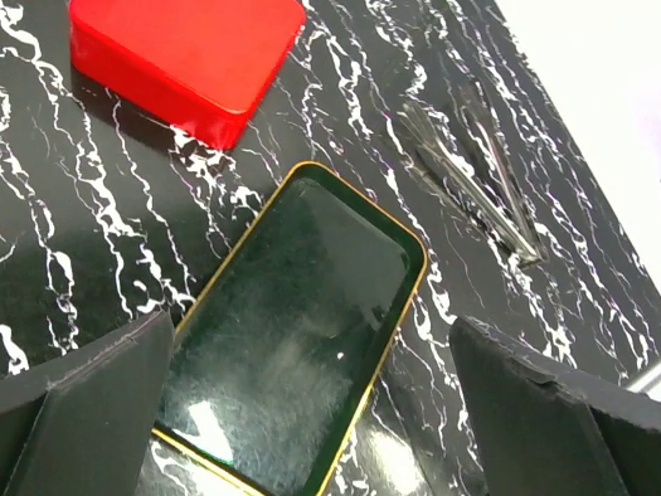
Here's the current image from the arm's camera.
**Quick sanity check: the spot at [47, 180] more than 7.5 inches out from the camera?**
Yes

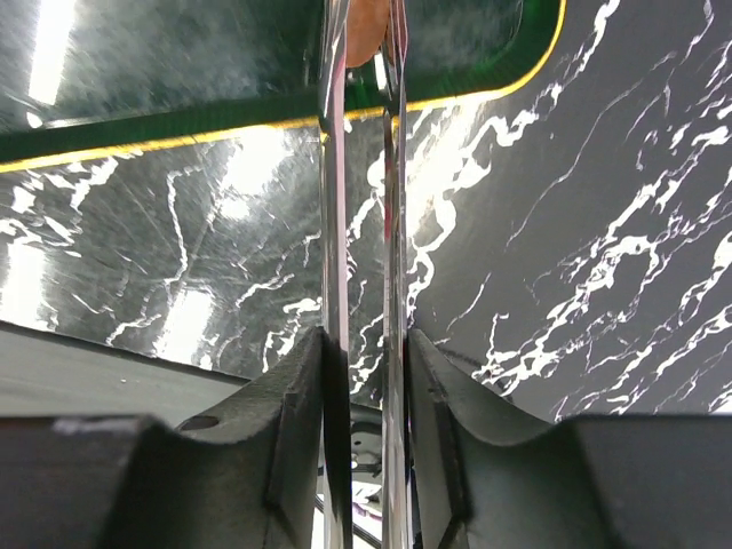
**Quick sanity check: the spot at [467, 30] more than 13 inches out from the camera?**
No

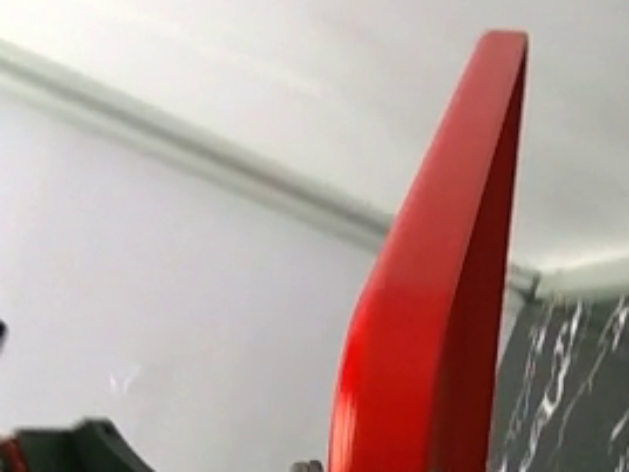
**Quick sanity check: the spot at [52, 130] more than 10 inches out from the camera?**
Yes

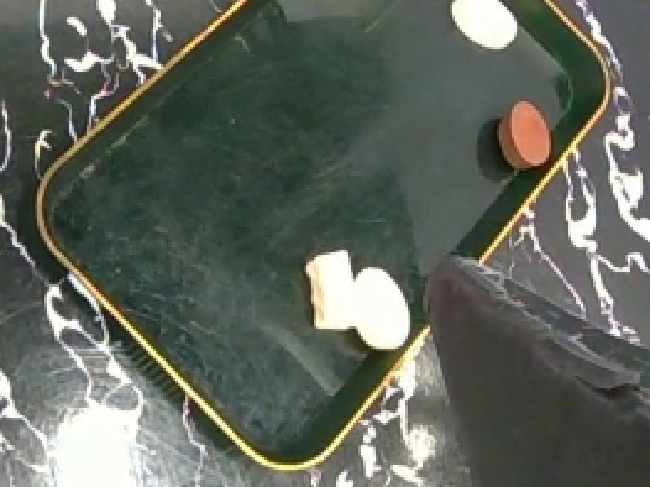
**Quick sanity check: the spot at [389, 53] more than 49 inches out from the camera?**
No

